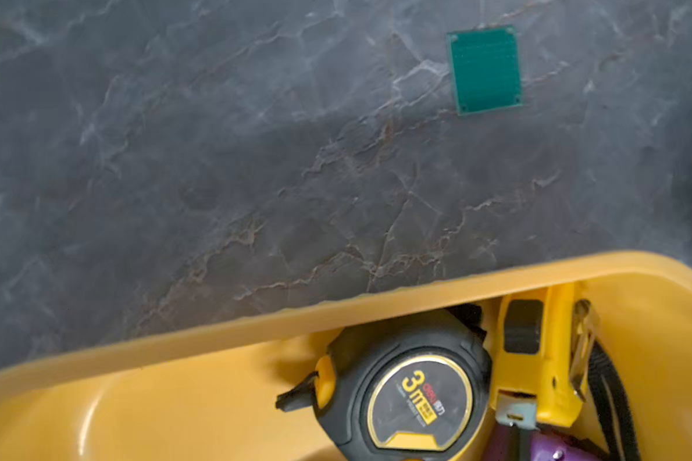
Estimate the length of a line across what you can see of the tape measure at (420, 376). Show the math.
True size ≈ 6.1 cm
Edge pixels: (345, 456), (468, 325)
Apparent size = √((468 − 345)² + (456 − 325)²) = 180 px
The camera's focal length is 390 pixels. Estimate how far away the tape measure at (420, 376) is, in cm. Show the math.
Depth = focal length × true size ÷ apparent size = 390 × 6.1 ÷ 180 = 13.2 cm
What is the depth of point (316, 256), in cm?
15.8
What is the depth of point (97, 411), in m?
0.147
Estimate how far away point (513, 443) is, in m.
0.154
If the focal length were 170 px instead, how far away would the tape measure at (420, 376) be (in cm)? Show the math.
Depth = focal length × true size ÷ apparent size = 170 × 6.1 ÷ 180 = 5.8 cm
